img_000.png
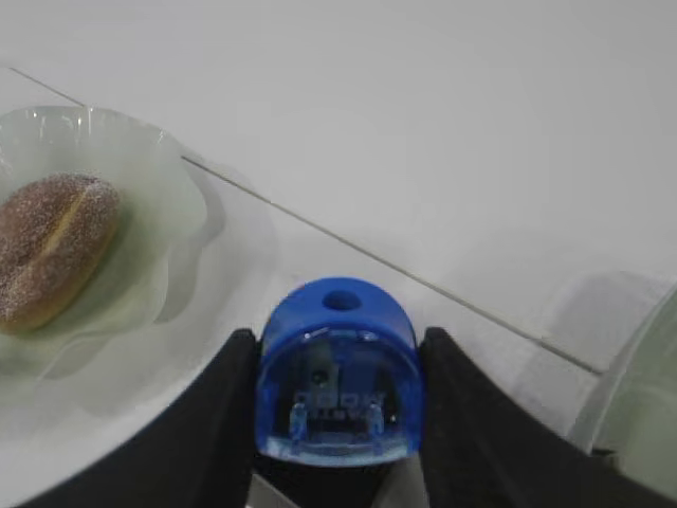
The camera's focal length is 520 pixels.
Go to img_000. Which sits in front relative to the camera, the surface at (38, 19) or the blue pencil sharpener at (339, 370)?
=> The blue pencil sharpener at (339, 370).
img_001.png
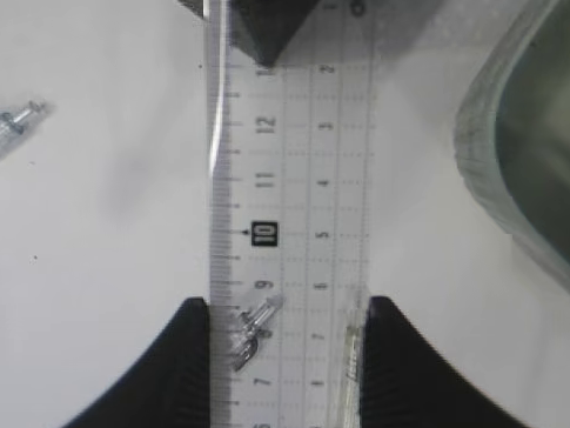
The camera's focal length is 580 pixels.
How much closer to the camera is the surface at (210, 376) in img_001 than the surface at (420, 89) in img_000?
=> 0.387 m.
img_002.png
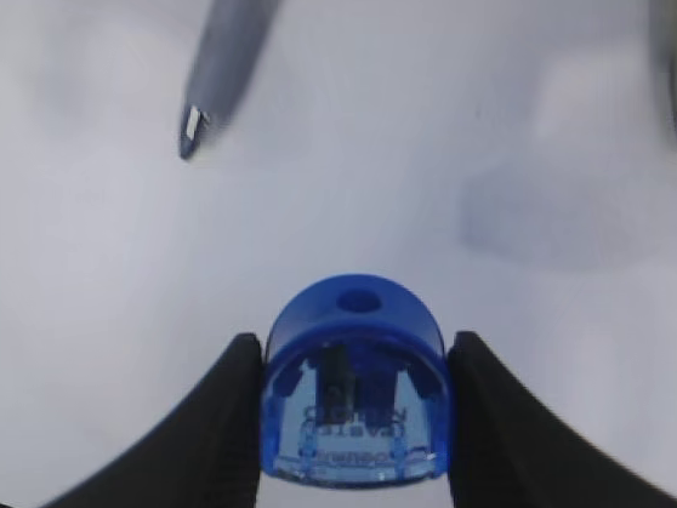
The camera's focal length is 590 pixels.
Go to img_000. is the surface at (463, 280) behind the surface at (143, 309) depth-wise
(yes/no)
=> Yes.
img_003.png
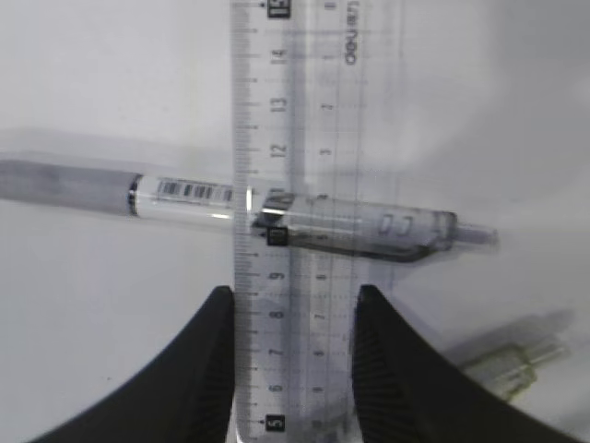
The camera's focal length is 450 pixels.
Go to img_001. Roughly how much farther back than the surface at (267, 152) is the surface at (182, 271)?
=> Approx. 0.138 m.
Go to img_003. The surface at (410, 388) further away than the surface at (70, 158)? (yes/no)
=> No.
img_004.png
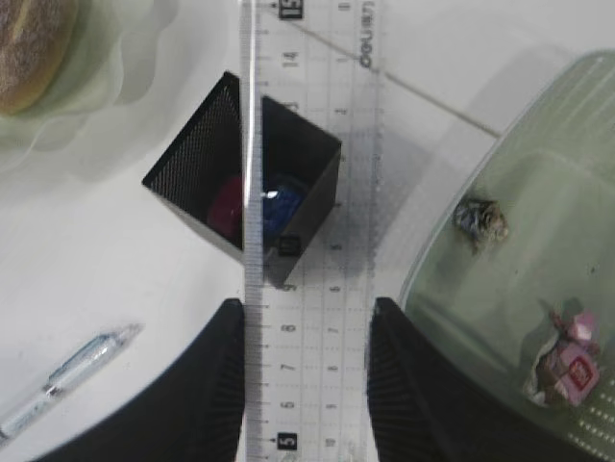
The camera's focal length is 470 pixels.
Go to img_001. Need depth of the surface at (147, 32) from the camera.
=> Approx. 0.239 m.
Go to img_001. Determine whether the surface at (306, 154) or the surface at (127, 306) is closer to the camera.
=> The surface at (306, 154).
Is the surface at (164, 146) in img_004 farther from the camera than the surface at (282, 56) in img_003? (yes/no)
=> Yes.
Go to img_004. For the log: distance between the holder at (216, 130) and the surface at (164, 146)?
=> Approx. 0.106 m.
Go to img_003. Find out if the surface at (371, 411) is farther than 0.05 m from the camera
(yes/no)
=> Yes.
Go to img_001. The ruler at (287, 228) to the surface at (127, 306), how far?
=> Approx. 0.158 m.
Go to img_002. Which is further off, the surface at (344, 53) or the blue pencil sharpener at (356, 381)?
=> The surface at (344, 53).
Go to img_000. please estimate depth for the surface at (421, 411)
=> Approx. 0.106 m.
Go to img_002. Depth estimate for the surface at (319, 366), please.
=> Approx. 0.103 m.
